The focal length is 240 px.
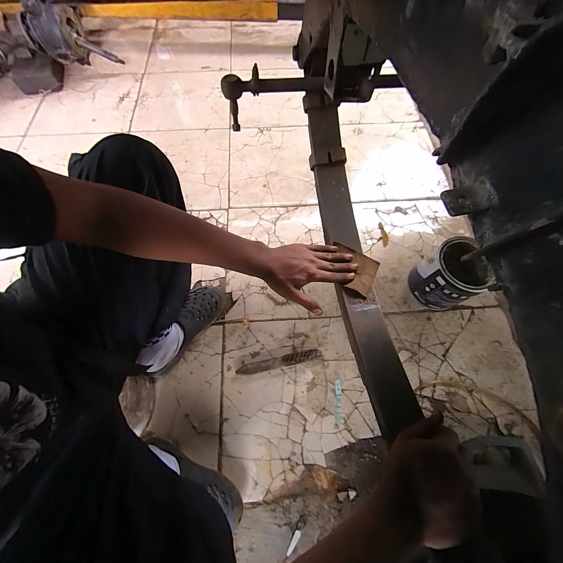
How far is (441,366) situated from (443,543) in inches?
17.40

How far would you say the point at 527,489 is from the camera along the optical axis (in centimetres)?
46.3

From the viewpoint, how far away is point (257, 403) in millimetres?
604

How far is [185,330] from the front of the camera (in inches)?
23.04

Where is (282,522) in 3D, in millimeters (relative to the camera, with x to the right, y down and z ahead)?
(3, 518, 525)

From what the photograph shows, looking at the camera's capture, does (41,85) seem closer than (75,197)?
No

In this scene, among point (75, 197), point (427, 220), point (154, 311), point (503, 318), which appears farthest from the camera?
point (427, 220)

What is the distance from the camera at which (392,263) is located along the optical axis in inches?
29.56

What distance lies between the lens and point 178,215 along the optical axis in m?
0.348

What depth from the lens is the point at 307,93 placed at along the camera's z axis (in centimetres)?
48.3

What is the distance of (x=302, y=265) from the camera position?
1.403ft

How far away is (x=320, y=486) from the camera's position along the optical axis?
55.1 cm

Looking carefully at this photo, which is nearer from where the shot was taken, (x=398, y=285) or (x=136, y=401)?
(x=136, y=401)

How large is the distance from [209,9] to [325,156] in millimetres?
1093

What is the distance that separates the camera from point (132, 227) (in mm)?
323

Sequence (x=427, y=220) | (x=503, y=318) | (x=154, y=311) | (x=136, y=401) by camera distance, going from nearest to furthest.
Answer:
(x=154, y=311)
(x=136, y=401)
(x=503, y=318)
(x=427, y=220)

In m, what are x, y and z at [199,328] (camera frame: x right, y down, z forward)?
(-0.207, 0.118, 0.619)

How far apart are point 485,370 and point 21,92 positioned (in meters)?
1.822

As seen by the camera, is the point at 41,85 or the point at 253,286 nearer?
the point at 253,286

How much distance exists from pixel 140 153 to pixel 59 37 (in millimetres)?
1003

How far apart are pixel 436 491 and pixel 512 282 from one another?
267 millimetres

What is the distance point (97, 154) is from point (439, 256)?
27.34 inches

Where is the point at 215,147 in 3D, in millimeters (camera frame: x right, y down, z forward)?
(-247, -507, 921)
